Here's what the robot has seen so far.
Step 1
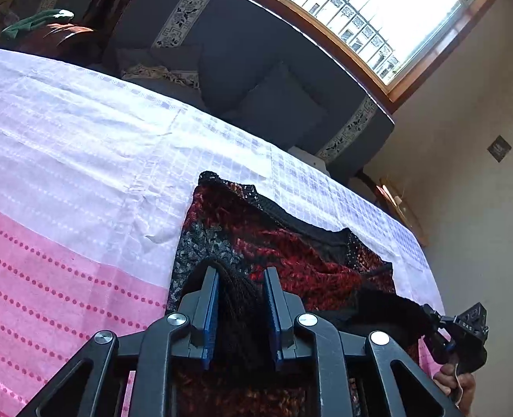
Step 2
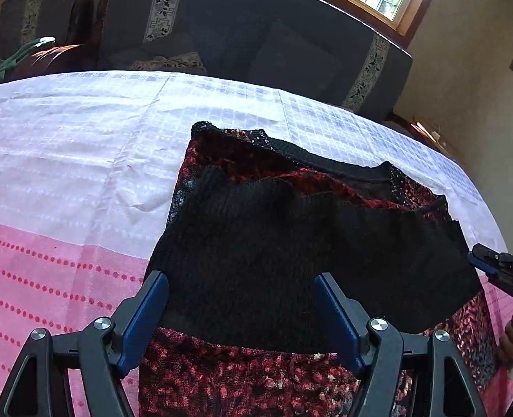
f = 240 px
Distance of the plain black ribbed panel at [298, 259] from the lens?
15.6 centimetres
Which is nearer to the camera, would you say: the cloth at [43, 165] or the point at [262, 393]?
the point at [262, 393]
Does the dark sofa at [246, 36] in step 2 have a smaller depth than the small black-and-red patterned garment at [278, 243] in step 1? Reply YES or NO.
NO
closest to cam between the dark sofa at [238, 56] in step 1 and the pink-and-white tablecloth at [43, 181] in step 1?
the pink-and-white tablecloth
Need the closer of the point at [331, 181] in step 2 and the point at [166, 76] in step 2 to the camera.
the point at [331, 181] in step 2
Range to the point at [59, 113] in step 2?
18.2 centimetres
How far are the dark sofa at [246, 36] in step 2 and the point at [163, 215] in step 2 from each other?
100.4 centimetres
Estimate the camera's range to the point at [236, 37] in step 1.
85.4 centimetres
